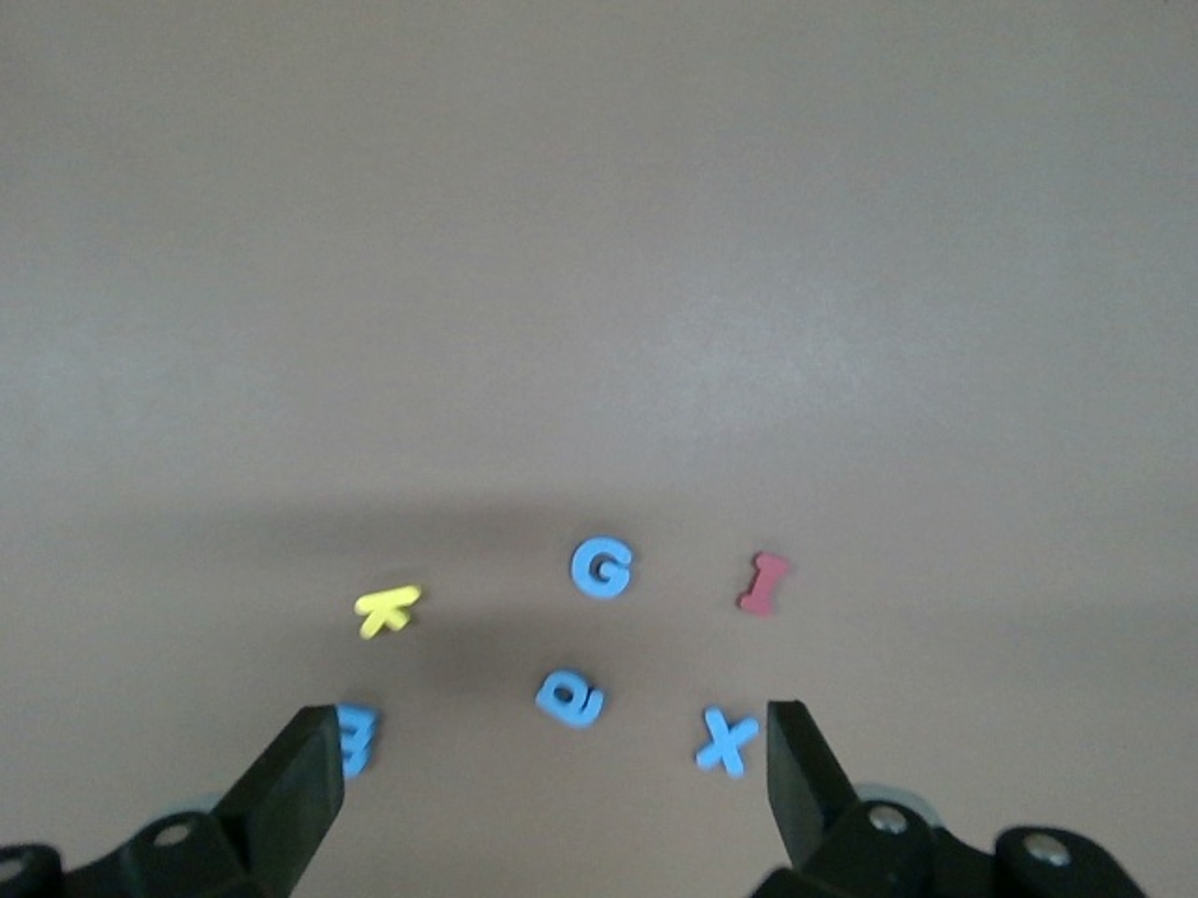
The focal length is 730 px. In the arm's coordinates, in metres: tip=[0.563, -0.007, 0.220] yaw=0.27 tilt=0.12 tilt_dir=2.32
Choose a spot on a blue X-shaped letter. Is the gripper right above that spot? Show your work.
Blue X-shaped letter: pixel (725, 743)
Spot straight below the gripper: (601, 558)
Offset right in the image ≈ 0.064 m
Offset up in the image ≈ -0.099 m
Image right, in the arm's axes = (cos(yaw), sin(yaw)) = (cos(0.27), sin(0.27)) = (0.964, 0.267)
Image up, in the arm's axes = (-sin(yaw), cos(yaw)) = (-0.267, 0.964)
Move = offset right · image right + offset up · image up = 0.064 · (0.964, 0.267) + (-0.099) · (-0.267, 0.964) = (0.088, -0.078) m
New position = tip + move = (0.563, -0.007) + (0.088, -0.078) = (0.651, -0.085) m
Distance to move = √(0.088² + (-0.078)²) = 0.118 m
Lined up (within 0.02 m)? 0.118 ≥ 0.02, so no
